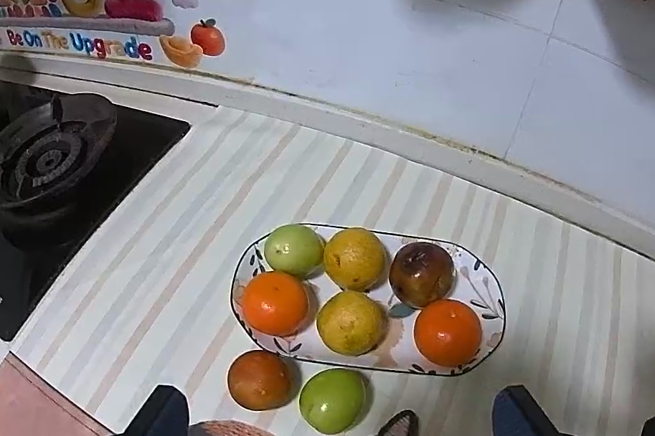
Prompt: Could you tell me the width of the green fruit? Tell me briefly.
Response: Looks like 2.2 in.

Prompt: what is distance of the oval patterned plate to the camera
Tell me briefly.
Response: The depth is 18.0 in.

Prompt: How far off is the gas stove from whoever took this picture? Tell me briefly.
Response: The gas stove sits about 21.2 in away.

